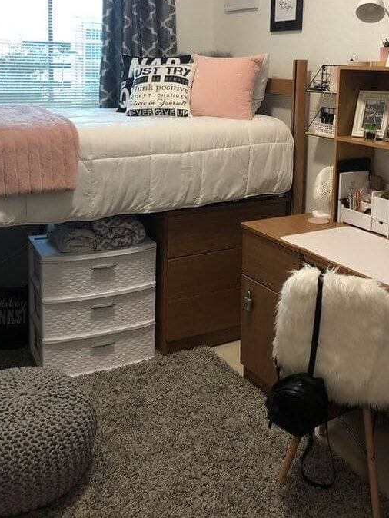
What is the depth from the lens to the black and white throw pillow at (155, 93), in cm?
309.2
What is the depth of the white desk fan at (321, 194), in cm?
269.1
